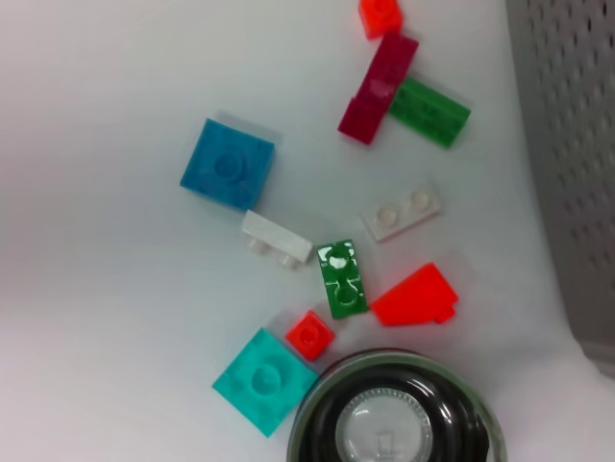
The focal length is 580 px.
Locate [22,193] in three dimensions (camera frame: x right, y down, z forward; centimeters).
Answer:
(-12.9, -1.8, 26.1)

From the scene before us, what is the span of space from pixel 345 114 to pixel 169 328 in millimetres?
120

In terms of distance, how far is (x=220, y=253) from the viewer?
255mm

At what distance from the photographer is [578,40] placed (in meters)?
0.180

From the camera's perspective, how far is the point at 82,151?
26.2 centimetres

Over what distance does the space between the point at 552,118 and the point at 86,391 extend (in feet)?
0.704

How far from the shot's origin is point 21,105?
0.266 meters

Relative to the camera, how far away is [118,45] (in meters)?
0.269

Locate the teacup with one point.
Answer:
[394, 428]

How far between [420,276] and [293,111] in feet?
0.306

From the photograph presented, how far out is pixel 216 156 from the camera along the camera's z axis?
25.3 cm

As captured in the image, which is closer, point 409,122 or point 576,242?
point 576,242

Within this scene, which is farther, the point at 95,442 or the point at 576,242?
the point at 95,442

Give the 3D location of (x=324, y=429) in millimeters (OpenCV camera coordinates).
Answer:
(5, 79, 237)

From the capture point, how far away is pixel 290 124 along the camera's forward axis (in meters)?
0.263

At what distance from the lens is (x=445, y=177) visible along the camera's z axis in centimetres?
26.0
